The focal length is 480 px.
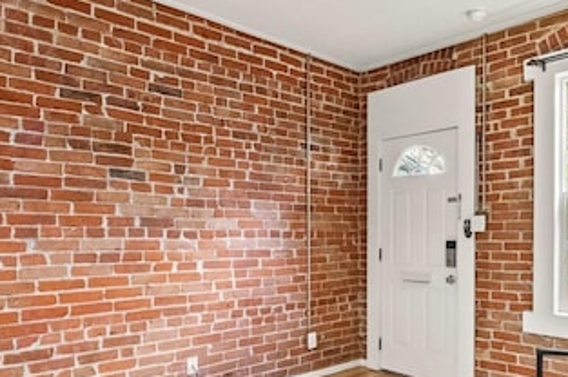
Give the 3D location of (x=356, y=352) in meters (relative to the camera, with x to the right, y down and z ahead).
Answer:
(0.68, 1.51, 4.26)

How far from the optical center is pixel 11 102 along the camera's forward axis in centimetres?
294

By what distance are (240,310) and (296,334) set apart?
22.2 inches

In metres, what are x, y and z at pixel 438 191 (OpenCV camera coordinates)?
(1.24, 0.02, 3.66)

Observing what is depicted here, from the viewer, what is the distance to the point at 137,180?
3.28 metres

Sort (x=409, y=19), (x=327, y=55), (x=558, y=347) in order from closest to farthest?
(x=558, y=347), (x=409, y=19), (x=327, y=55)

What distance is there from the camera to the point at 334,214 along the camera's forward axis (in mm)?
4217

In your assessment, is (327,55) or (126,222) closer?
(126,222)

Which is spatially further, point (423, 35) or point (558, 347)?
point (423, 35)

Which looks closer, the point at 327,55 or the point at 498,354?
the point at 498,354

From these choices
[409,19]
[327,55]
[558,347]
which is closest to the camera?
[558,347]

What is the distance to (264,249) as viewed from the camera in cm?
379

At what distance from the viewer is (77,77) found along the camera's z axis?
123 inches

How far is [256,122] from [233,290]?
1.27 metres

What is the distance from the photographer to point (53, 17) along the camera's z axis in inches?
122

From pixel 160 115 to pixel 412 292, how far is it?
7.57 ft

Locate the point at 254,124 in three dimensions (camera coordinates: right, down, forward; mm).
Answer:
(-174, -472, 3802)

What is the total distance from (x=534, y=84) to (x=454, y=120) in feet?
2.18

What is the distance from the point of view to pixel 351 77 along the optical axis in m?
4.44

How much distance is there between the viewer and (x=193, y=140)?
3.51 m

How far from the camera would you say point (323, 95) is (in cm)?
423

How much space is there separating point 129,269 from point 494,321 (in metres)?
2.47

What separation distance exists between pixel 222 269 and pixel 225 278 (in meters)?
0.07
